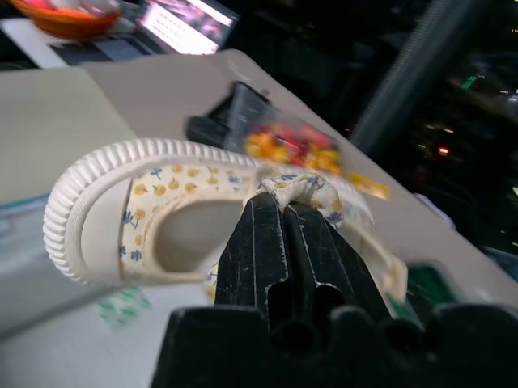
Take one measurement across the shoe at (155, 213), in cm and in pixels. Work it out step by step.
Physical size ~ 5.9 cm
Edges: (155, 139), (155, 283)
Size in pixels = 283 - 139 = 144 px
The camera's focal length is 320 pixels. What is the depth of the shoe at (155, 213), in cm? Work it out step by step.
Distance from the camera = focal length * physical size / size in pixels = 320 * 5.9 / 144 = 13.1 cm
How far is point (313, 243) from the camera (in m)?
0.071
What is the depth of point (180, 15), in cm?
86.3
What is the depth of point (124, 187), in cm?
12.4
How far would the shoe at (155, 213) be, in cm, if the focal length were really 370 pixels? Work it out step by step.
Distance from the camera = focal length * physical size / size in pixels = 370 * 5.9 / 144 = 15.2 cm
